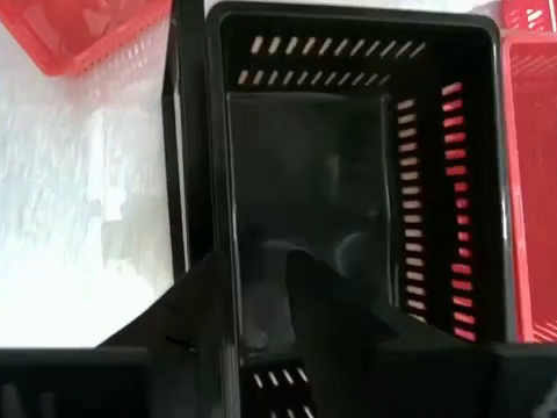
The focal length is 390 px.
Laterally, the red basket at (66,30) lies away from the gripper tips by 146 mm to the left.
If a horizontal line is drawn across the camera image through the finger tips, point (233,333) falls below it.
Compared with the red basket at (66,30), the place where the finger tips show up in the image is lower.
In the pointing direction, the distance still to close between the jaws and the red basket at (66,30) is 242 mm.
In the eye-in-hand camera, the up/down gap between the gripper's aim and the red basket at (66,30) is 84 mm up.
